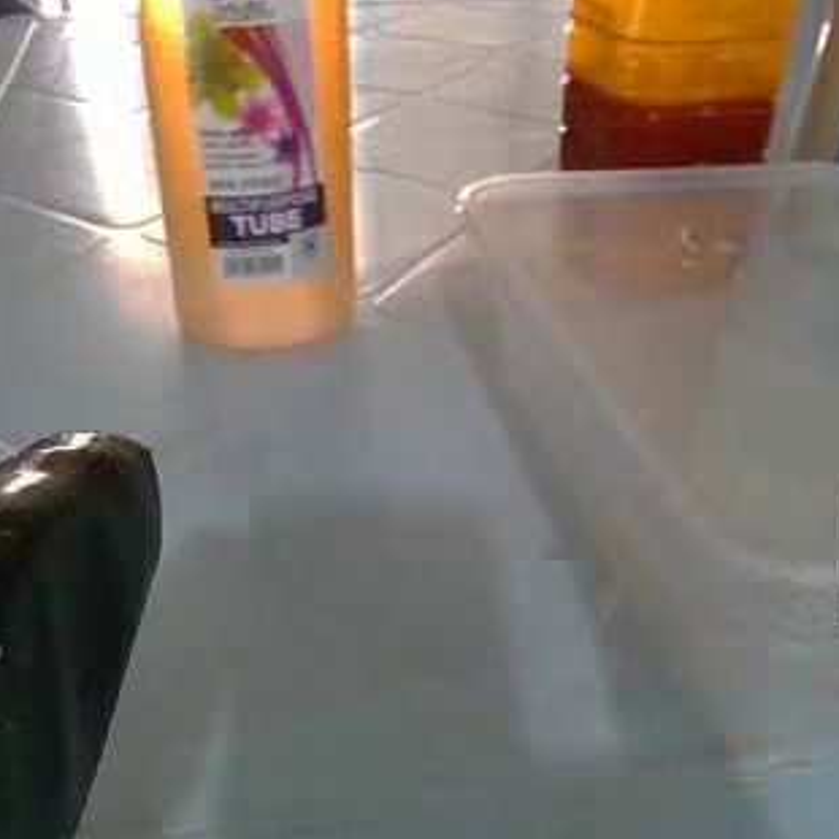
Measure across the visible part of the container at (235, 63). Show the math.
True size ~ 5.1 cm
Edges: (143, 66), (343, 61)
Apparent size = sqrt((343 - 143)**2 + (66 - 61)**2) = 200 px
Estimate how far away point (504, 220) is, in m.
0.284
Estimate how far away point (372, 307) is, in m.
0.343
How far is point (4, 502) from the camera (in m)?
0.079
